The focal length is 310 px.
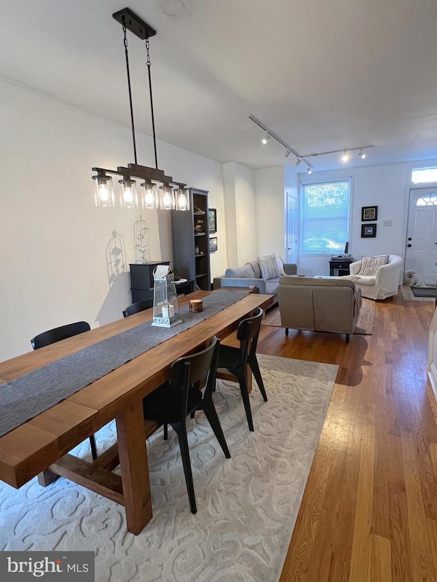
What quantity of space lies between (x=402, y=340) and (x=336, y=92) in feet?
9.54

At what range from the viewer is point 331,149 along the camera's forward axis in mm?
5422

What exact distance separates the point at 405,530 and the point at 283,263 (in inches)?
227

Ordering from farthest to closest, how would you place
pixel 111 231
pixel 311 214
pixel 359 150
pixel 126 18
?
pixel 311 214
pixel 359 150
pixel 111 231
pixel 126 18

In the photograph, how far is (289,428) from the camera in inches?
88.7

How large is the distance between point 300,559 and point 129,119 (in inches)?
160

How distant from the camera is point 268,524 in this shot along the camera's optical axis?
1536mm

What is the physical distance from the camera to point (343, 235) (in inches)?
300

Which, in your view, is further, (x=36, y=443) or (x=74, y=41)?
(x=74, y=41)

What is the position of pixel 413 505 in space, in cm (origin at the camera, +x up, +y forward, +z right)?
(-112, 161, 102)

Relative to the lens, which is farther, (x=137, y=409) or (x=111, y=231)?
(x=111, y=231)

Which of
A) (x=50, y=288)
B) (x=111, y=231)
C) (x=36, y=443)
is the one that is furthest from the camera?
(x=111, y=231)

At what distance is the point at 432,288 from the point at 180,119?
6224 millimetres

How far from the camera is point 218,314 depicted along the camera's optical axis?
236cm

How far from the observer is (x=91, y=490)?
1.71 meters

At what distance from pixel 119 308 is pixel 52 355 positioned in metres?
2.18

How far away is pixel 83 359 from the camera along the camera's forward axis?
63.1 inches

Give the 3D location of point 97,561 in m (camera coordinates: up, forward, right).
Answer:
(-1.21, 1.38, -0.54)

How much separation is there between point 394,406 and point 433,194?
6077mm

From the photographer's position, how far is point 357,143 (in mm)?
5062

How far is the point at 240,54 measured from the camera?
2.34 meters

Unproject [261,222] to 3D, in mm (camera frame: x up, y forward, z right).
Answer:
(1587, 7129, 997)

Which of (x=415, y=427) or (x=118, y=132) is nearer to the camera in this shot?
(x=415, y=427)
